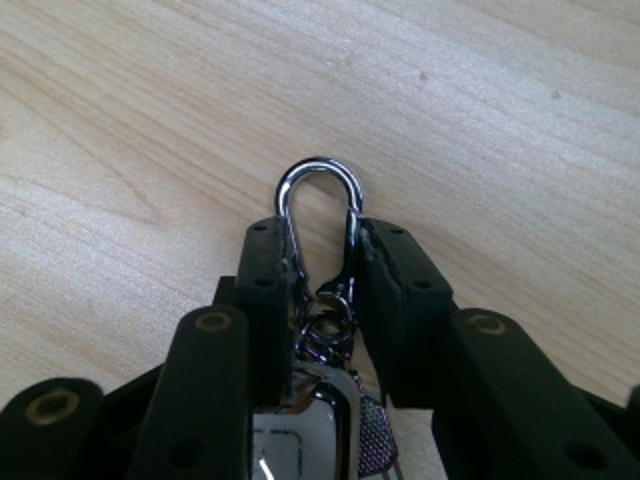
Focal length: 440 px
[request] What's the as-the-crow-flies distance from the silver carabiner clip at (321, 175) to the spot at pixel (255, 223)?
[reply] Roughly 0.021m in a straight line.
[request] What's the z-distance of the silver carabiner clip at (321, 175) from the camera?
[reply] Estimated at 0.110m.
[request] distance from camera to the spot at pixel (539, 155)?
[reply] It's 0.111m away.
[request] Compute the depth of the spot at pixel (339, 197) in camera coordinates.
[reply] Depth: 0.110m.
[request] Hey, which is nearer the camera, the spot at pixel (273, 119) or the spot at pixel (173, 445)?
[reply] I'd say the spot at pixel (173, 445).
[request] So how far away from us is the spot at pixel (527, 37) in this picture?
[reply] Estimated at 0.109m.
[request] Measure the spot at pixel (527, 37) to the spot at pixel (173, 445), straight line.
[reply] I'd say 0.117m.
